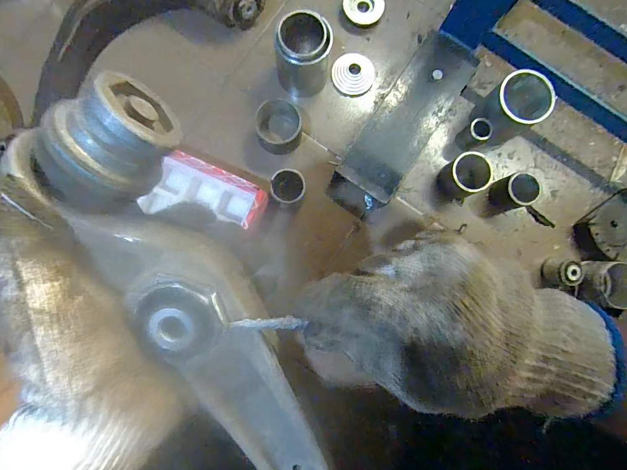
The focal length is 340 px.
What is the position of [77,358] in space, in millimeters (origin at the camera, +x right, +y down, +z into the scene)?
(-98, 51, 139)

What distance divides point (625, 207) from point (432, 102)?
1.407ft

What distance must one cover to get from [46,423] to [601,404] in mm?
238

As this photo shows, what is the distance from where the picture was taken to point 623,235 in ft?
2.061

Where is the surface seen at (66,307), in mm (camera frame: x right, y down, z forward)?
(-107, 31, 146)

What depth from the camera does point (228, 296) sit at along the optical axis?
16.8 cm

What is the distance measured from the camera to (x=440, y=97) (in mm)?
579

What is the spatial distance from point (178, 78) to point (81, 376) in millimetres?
592

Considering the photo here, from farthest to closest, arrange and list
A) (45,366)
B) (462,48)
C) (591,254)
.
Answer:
(591,254) > (462,48) > (45,366)

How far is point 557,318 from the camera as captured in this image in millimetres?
159

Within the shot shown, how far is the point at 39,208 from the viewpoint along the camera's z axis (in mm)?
144

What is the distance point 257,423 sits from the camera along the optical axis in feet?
0.649

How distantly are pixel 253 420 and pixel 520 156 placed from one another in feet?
2.161

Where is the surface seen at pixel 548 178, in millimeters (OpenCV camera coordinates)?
(440, -105, 631)

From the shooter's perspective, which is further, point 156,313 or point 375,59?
point 375,59

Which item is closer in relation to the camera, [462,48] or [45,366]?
[45,366]

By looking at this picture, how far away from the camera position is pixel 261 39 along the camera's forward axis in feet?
2.017

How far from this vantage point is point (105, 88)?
0.136 metres

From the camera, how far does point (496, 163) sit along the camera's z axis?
0.629 m

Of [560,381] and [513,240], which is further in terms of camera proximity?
[513,240]

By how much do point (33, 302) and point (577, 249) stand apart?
786 millimetres

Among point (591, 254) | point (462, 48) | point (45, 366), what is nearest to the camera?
point (45, 366)

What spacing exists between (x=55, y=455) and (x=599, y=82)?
0.960m
